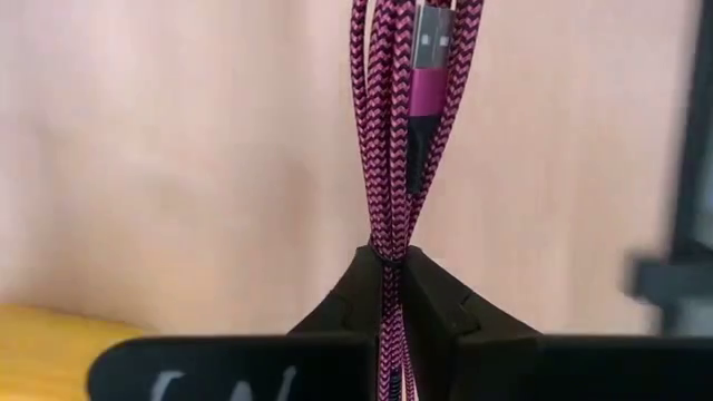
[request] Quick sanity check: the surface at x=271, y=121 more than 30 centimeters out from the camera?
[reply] No.
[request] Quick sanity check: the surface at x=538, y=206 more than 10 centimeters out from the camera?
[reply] Yes.
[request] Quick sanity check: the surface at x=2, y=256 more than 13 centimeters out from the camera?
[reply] Yes.
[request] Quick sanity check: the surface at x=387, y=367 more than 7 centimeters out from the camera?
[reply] Yes.
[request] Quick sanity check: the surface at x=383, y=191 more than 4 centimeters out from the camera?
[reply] Yes.
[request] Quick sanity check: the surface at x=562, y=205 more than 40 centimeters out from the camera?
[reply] No.
